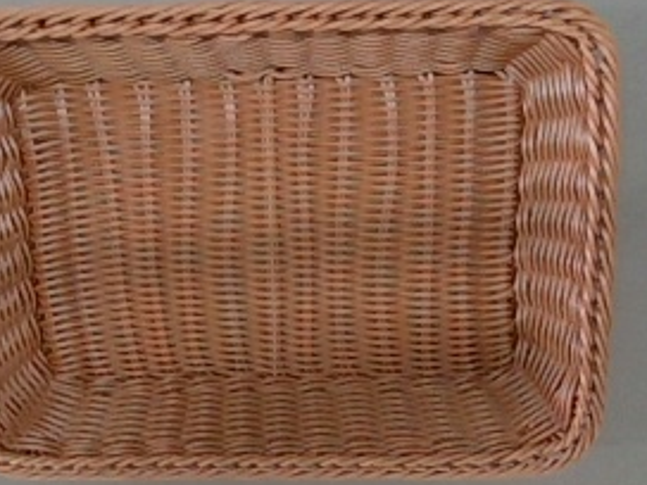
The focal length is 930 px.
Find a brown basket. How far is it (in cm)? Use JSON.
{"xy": [246, 238], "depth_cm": 51.9}
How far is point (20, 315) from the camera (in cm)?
51.8
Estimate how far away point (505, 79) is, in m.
0.492
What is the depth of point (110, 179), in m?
0.514
